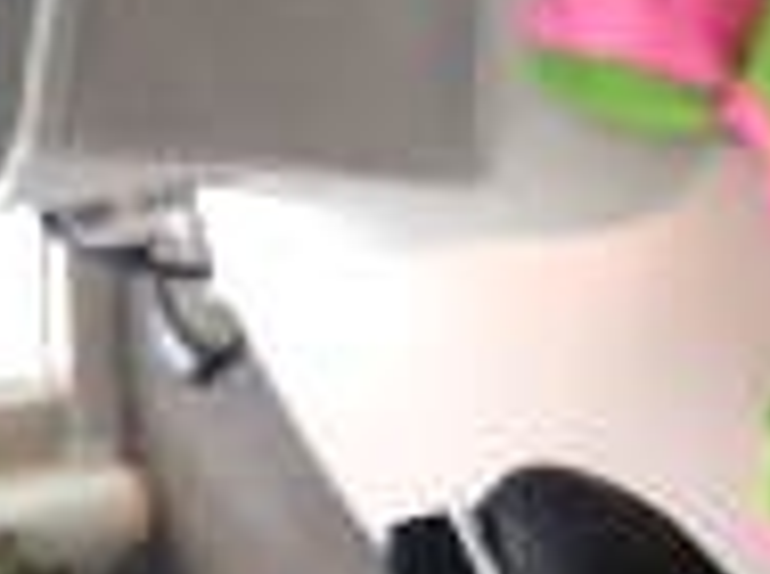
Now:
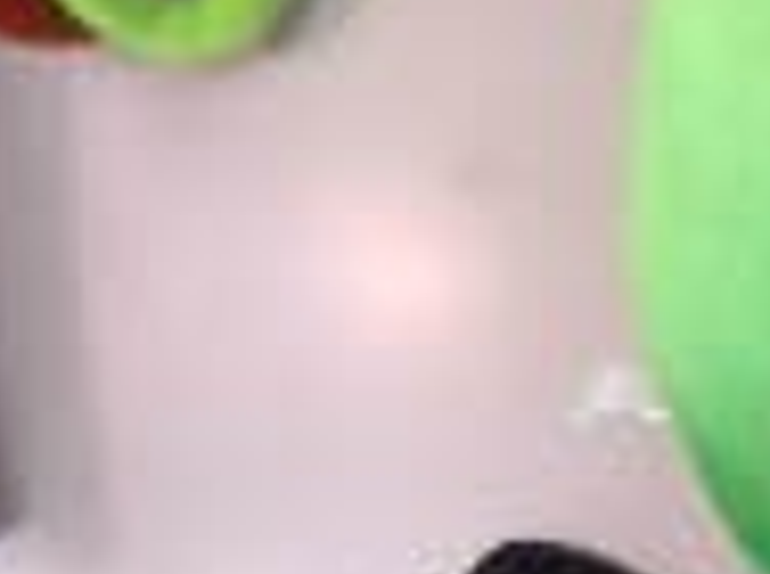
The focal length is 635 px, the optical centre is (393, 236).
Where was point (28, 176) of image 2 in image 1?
out of view
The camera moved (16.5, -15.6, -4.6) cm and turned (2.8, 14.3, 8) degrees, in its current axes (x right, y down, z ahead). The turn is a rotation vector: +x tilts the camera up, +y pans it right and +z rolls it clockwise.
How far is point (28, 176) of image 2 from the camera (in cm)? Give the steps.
In image 1: out of view, so can't triangulate
Depth ≈ 23.4 cm
